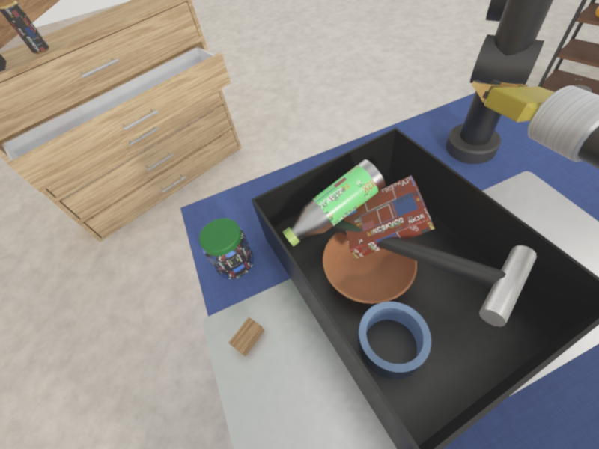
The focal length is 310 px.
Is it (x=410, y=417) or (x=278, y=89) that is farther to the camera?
(x=278, y=89)

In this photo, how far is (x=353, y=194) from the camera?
494mm

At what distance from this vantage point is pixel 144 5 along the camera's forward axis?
1.17m

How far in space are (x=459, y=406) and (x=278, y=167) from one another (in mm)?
1381

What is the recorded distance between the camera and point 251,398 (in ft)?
1.49

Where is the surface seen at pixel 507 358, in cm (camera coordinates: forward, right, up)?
(44.1, 29.1, -18.8)

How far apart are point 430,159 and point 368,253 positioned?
195 millimetres

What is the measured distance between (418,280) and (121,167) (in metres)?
1.31

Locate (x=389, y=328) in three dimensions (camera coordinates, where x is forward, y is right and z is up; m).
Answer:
(0.484, 0.139, -0.161)

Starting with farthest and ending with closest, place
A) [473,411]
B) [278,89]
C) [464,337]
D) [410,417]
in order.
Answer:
[278,89]
[464,337]
[410,417]
[473,411]

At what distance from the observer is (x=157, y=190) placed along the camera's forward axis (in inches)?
60.48

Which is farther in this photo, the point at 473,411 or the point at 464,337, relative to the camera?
the point at 464,337

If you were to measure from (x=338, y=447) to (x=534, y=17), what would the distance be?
66.5 centimetres

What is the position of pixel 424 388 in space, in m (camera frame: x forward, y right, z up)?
(0.432, 0.171, -0.225)

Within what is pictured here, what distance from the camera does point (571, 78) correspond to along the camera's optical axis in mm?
1763

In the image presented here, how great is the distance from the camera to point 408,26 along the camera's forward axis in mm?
2391

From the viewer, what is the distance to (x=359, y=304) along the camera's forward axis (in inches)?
20.15

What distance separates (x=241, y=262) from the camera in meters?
0.54

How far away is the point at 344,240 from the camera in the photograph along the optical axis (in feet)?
1.84

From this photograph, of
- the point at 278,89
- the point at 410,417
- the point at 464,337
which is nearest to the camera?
the point at 410,417

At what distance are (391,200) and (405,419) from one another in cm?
30.5

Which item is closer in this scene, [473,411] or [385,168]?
[473,411]

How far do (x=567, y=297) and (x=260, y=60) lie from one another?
242.4 cm
